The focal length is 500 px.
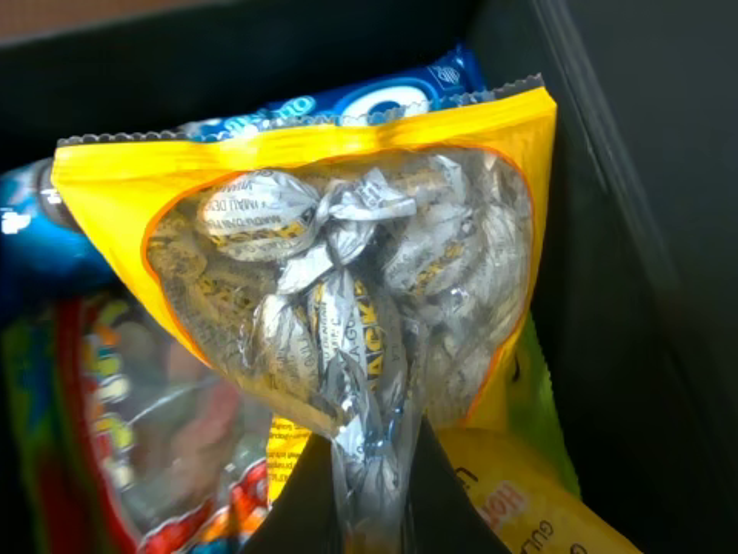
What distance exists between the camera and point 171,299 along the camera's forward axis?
98 mm

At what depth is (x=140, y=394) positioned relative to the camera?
0.509 feet

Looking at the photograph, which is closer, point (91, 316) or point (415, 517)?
point (415, 517)

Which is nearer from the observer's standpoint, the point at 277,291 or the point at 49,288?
the point at 277,291

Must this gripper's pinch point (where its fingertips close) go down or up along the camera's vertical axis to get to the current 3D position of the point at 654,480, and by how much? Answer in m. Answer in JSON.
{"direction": "down", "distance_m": 0.023}

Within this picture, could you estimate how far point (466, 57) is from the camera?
16.9 centimetres

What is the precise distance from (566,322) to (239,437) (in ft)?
0.363

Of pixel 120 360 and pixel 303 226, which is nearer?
pixel 303 226

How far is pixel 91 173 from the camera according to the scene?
3.84 inches

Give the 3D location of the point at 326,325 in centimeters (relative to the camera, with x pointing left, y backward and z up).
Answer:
(0.8, -9.0, -0.9)

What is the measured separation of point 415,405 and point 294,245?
0.038 m

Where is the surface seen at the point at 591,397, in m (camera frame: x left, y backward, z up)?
(-0.070, -0.157, -0.038)

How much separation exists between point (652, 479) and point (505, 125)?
10.7 centimetres

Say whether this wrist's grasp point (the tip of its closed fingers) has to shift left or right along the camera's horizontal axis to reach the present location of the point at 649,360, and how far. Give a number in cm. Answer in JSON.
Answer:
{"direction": "right", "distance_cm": 7.5}

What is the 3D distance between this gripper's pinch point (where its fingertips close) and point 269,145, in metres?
0.065

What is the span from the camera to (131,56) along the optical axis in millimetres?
133

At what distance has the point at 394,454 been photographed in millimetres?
78

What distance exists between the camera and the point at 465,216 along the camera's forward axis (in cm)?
11.1

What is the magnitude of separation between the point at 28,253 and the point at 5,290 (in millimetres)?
14

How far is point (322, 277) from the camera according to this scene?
9.4 cm

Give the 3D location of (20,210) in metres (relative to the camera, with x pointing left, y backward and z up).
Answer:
(0.104, -0.147, 0.020)

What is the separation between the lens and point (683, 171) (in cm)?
13.1

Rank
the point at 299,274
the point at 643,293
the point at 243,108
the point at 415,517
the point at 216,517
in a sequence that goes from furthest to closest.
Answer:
the point at 243,108, the point at 216,517, the point at 643,293, the point at 299,274, the point at 415,517

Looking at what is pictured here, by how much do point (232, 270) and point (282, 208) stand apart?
0.016 metres

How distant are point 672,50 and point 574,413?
0.114 meters

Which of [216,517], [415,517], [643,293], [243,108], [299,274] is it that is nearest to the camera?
[415,517]

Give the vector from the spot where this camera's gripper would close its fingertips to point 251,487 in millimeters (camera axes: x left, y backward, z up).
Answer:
(35, -60, -31)
